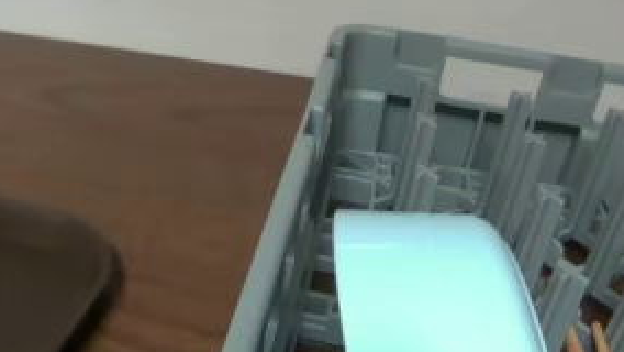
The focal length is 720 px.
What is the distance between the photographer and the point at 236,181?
466 millimetres

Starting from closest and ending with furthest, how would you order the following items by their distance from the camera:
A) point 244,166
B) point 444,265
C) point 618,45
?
point 444,265, point 244,166, point 618,45

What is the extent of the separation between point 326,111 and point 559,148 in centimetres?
18.5

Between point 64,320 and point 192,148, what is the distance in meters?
0.190

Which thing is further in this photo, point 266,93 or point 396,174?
point 266,93

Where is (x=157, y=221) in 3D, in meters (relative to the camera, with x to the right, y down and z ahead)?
(-0.092, 0.027, 0.417)

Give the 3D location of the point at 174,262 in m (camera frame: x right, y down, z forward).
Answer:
(-0.075, 0.047, 0.386)

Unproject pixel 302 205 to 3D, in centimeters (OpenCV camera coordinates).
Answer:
(-0.5, 1.2, 28.8)

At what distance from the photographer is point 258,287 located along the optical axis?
0.220 m

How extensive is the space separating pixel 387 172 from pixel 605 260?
136mm

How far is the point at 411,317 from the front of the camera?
0.185 meters

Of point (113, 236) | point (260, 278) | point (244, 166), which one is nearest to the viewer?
point (260, 278)

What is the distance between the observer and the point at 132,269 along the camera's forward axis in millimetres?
377

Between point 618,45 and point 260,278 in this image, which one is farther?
point 618,45

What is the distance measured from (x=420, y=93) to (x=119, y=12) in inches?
11.70

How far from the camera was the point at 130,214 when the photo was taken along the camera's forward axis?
1.371ft

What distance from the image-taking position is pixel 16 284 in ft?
1.136

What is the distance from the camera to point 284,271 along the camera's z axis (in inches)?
9.82

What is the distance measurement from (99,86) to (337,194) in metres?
0.229

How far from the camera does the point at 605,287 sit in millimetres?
389

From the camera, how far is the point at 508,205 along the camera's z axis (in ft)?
1.415

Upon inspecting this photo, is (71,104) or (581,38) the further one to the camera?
(581,38)

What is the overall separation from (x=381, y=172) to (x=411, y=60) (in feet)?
0.239
